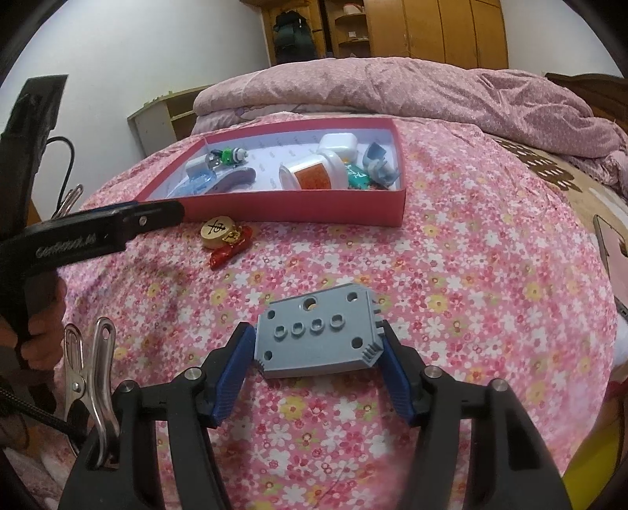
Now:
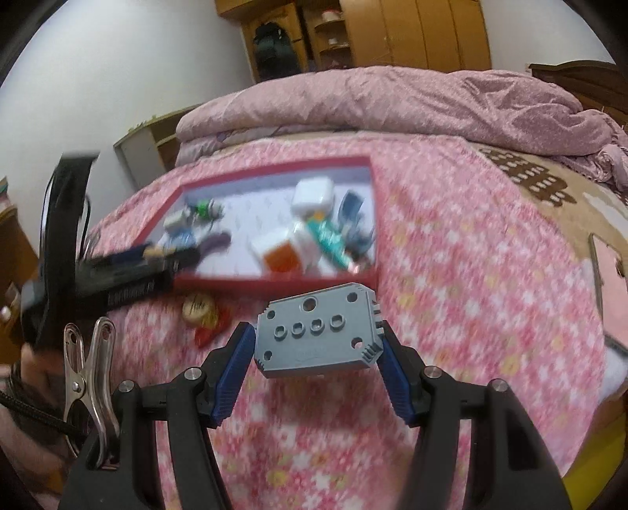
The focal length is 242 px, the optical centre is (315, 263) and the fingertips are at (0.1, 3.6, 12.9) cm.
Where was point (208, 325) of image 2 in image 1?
[229, 241]
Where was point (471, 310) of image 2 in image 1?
[490, 241]
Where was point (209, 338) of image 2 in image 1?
[226, 257]
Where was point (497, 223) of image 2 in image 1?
[508, 186]
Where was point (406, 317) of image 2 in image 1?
[430, 245]
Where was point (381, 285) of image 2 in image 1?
[404, 216]
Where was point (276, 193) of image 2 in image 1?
[300, 146]
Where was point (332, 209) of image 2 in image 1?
[356, 158]
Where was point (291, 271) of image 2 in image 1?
[321, 189]
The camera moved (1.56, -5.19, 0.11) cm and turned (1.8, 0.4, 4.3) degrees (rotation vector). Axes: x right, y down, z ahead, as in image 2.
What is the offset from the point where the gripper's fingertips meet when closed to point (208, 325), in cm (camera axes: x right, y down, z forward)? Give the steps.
Same point in image 1: (229, 241)
Lens distortion: too large to triangulate
Depth by eye ≈ 16.5 cm
Right of the camera ≈ -8.0 cm
Down from the camera ≈ 4.6 cm
From the fingertips = (right, down, depth) - fingertips = (-8.0, 4.6, 16.5) - (0.1, 3.6, 12.9) = (-8.1, 1.0, 3.6) cm
Between the fingers? no
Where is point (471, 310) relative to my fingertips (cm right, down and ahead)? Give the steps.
Same point in image 1: (490, 241)
Lens distortion: too large to triangulate
Depth by eye ≈ 13.6 cm
Right of the camera ≈ 10.5 cm
Down from the camera ≈ 3.1 cm
From the fingertips = (right, down, depth) - fingertips = (10.5, 3.1, 13.6) - (0.1, 3.6, 12.9) = (10.4, -0.5, 0.7) cm
Between the fingers? no
